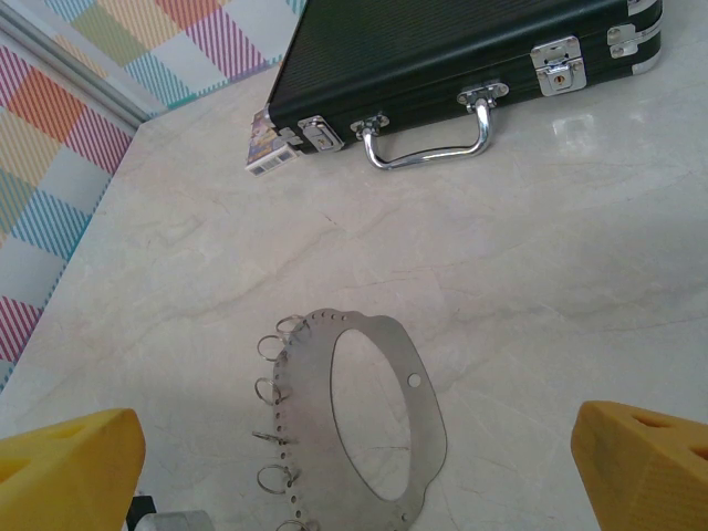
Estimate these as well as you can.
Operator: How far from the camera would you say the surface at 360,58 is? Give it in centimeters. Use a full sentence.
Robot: The depth of the surface at 360,58 is 34.2 centimeters.
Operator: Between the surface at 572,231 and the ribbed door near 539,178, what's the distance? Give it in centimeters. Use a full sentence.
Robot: No ribbed door in view, so I can't say.
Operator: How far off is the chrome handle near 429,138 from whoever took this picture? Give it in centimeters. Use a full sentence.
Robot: In this image, the depth of the chrome handle near 429,138 is roughly 35.1 centimeters.
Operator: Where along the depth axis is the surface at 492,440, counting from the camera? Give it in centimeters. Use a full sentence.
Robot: From the viewpoint of this photo, the surface at 492,440 is 22.9 centimeters away.
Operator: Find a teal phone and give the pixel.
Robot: I can't find the teal phone in this picture.
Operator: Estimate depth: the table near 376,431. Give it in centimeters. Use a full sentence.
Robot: The table near 376,431 is at a depth of 26.8 centimeters.
